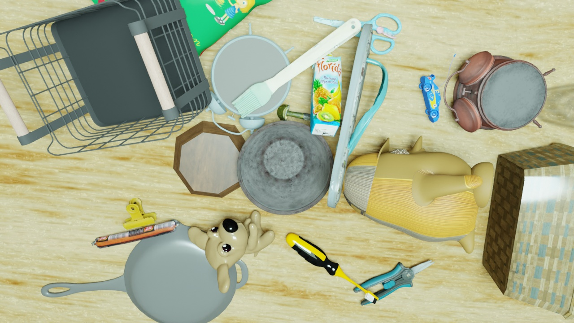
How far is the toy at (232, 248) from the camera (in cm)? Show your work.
Opposite edges: (210, 266), (272, 230)
True size across the line of sight ≈ 11.4 cm
Apparent size = √((272 − 210)² + (266 − 230)²) = 72 px
Focal length ≈ 410 px
Depth = focal length × true size ÷ apparent size = 410 × 11.4 ÷ 72 = 64.9 cm
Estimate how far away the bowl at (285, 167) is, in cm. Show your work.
Opposite edges: (236, 167), (332, 167)
True size across the line of sight ≈ 15.0 cm
Apparent size = 332 − 236 = 96 px
Depth = focal length × true size ÷ apparent size = 410 × 15.0 ÷ 96 = 64.1 cm
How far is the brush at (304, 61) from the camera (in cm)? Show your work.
Opposite edges: (236, 109), (361, 25)
True size across the line of sight ≈ 21.7 cm
Apparent size = √((361 − 236)² + (109 − 25)²) = 151 px
Depth = focal length × true size ÷ apparent size = 410 × 21.7 ÷ 151 = 58.9 cm
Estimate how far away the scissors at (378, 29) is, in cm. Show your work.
Opposite edges: (314, 16), (385, 54)
True size across the line of sight ≈ 12.2 cm
Apparent size = √((385 − 314)² + (54 − 16)²) = 81 px
Depth = focal length × true size ÷ apparent size = 410 × 12.2 ÷ 81 = 61.8 cm
